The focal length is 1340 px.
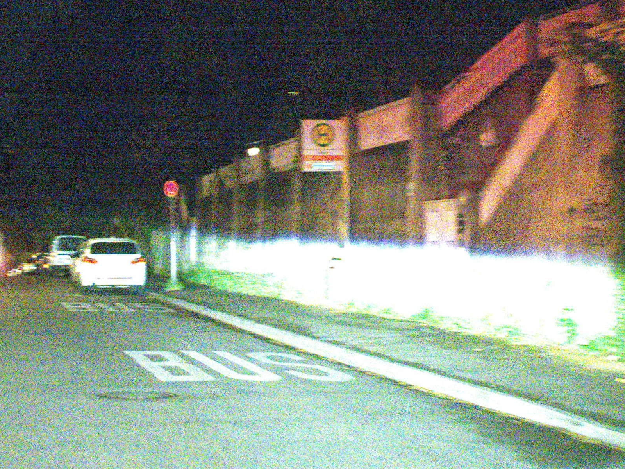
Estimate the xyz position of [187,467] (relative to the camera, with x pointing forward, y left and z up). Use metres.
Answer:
(8.66, 0.81, -1.49)

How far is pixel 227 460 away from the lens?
29.0 feet

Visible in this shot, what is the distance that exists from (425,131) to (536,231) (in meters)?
4.63

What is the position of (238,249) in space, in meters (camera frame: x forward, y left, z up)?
(36.74, 2.04, -0.40)

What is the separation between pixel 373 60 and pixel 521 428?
14189mm

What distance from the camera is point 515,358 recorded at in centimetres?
1465

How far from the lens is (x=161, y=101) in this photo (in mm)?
56046

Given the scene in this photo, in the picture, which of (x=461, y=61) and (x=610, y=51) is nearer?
(x=610, y=51)

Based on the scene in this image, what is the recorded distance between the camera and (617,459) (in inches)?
357

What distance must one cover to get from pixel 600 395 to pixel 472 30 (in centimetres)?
1139

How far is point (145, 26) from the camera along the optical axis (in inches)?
2487

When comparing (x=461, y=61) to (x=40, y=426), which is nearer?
(x=40, y=426)

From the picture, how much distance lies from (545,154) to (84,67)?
45.6 metres

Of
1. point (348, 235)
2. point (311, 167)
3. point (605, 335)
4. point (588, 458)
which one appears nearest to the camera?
point (588, 458)

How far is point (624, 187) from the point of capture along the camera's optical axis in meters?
14.6

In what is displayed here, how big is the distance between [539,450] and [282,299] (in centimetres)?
1774

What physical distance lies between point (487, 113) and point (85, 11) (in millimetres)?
44204

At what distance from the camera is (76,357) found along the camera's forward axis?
645 inches

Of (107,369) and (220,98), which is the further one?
(220,98)

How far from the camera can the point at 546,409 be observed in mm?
11242

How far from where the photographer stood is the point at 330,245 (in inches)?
1037

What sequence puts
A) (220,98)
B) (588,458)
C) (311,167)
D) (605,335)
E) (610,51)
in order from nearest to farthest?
(588,458)
(610,51)
(605,335)
(311,167)
(220,98)

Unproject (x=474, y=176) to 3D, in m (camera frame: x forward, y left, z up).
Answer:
(20.79, -2.52, 0.90)
